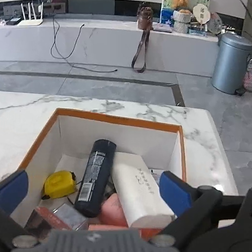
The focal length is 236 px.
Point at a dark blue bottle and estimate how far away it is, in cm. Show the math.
Location: (94, 176)
Opposite edges: (83, 174), (108, 182)
Apparent size = √((108 − 83)² + (182 − 174)²) = 26 px
Physical size ≈ 3.9 cm
Distance = focal length × physical size ÷ apparent size = 236 × 3.9 ÷ 26 = 35.4 cm
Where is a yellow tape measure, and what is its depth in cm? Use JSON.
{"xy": [60, 183], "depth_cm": 36.7}
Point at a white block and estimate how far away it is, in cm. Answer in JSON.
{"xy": [142, 189], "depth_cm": 31.6}
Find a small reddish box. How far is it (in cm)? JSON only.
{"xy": [55, 217], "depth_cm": 27.9}
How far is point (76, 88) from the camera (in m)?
1.50
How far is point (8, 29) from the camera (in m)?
1.70
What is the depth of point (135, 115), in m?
0.57
